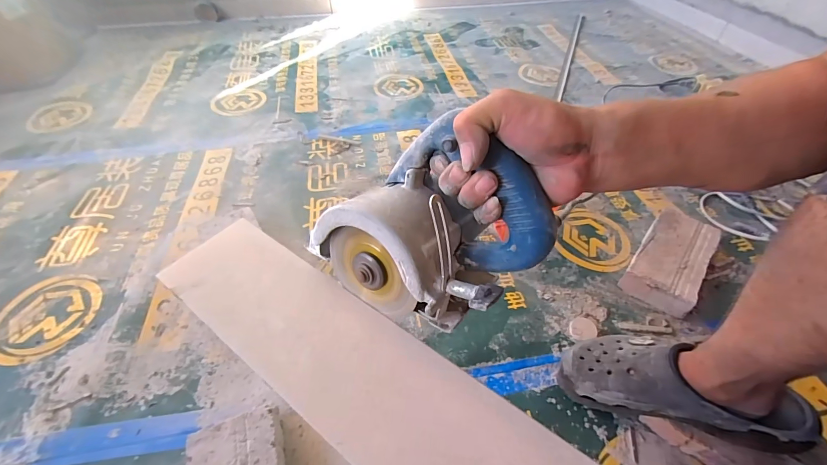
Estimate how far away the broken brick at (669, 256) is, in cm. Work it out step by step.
Endpoints: (695, 219), (651, 306)
Actual size ≈ 17.9 cm
Size in pixels = √((695 − 651)² + (306 − 219)²) = 97 px
Focal length ≈ 360 px
Depth = focal length × actual size ÷ size in pixels = 360 × 17.9 ÷ 97 = 66.4 cm
